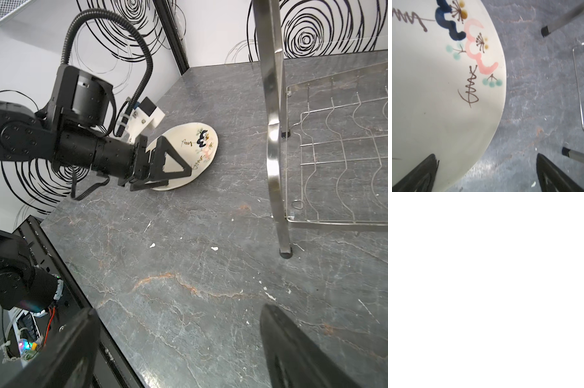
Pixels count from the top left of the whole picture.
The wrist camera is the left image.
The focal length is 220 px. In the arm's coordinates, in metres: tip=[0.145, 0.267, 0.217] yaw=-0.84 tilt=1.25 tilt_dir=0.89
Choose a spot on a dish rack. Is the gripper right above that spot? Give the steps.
Dish rack: at (273, 135)
Where the gripper would land: (261, 369)
Offset right in the image ≈ 0.080 m
Offset up in the image ≈ 0.161 m
Image right, in the arm's axes = (cos(yaw), sin(yaw)) = (cos(-0.84), sin(-0.84)) = (0.667, -0.745)
Image up, in the arm's axes = (-sin(yaw), cos(yaw)) = (0.745, 0.667)
Move = offset right · image right + offset up · image up = 0.080 · (0.667, -0.745) + 0.161 · (0.745, 0.667) = (0.173, 0.048) m
Target = tip + move = (0.145, 0.267) + (0.173, 0.048) = (0.318, 0.315) m
Distance to move = √(0.173² + 0.048²) = 0.180 m
Lined up (within 0.02 m)? 0.180 ≥ 0.02, so no
